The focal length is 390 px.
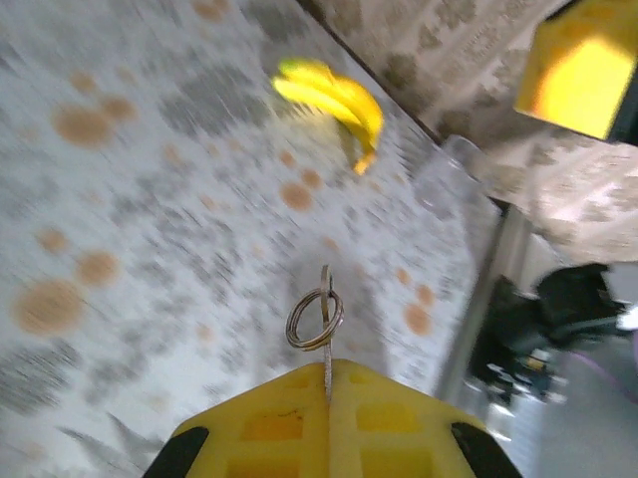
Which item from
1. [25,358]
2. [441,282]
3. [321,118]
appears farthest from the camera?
[321,118]

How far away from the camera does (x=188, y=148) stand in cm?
40.5

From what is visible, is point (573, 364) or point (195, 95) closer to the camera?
point (195, 95)

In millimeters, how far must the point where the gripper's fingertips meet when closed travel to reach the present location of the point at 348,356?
304

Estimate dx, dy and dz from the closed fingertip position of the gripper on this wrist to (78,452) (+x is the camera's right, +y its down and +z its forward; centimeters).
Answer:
(-15.8, 10.2, 15.1)

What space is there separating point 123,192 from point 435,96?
0.571m

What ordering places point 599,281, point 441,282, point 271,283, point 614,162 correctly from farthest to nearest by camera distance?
point 614,162 > point 441,282 > point 599,281 > point 271,283

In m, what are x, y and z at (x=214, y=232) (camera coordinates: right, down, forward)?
(-0.104, -0.007, 0.374)

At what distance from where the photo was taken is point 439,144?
2.403 ft

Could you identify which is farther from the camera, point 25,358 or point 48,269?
point 48,269

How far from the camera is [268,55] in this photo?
22.00 inches

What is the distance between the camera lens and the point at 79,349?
272 mm

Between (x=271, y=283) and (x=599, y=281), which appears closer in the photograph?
(x=271, y=283)

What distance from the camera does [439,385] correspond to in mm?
429

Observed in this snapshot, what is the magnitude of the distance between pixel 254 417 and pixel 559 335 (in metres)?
0.453

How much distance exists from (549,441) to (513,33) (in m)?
0.583

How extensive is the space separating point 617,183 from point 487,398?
43.9cm

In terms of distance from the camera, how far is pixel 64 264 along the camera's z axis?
0.959 ft

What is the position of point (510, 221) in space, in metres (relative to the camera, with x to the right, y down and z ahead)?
(0.339, -0.033, 0.695)

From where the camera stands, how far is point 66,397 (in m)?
0.255

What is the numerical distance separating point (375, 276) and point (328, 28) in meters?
0.528

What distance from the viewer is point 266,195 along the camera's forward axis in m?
0.430

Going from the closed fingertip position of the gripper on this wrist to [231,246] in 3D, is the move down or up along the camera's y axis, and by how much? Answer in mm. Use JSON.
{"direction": "up", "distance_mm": 28}

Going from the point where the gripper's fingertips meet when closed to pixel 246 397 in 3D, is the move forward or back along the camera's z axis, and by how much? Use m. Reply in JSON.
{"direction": "back", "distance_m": 0.020}

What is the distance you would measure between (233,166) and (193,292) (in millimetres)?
155

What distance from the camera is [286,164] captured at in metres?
0.470

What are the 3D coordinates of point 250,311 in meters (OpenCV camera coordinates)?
(-0.065, 0.065, 0.354)
